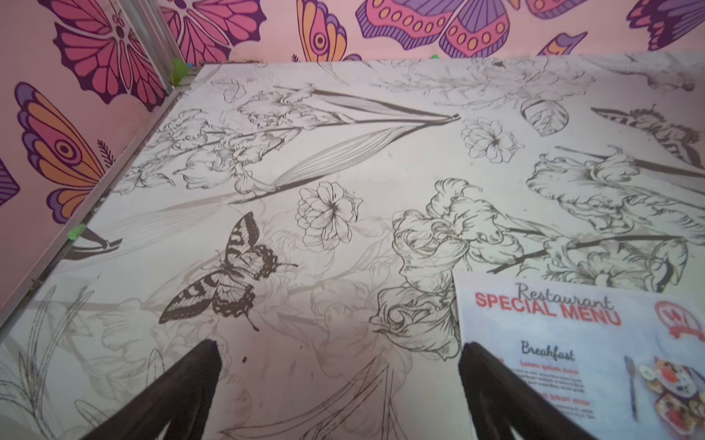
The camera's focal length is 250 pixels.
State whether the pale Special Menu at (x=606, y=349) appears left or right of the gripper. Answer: Right
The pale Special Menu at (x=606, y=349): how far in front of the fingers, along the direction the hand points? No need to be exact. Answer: 1 in
